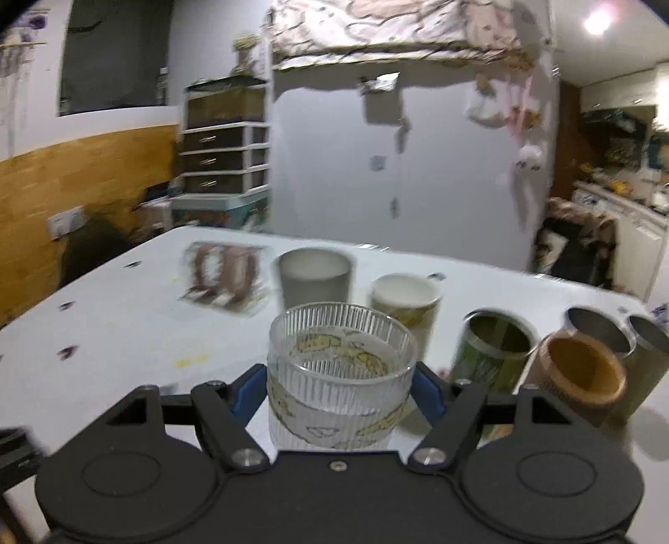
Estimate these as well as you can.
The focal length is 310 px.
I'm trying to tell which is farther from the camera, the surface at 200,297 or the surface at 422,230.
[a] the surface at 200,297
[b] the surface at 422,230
[b]
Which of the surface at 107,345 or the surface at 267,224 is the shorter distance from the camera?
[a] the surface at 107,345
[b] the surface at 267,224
[a]
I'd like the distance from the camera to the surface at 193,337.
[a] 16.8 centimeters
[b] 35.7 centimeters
[b]
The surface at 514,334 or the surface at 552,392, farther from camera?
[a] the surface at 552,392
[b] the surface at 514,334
[b]
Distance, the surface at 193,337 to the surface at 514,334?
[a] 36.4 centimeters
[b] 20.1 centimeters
[a]
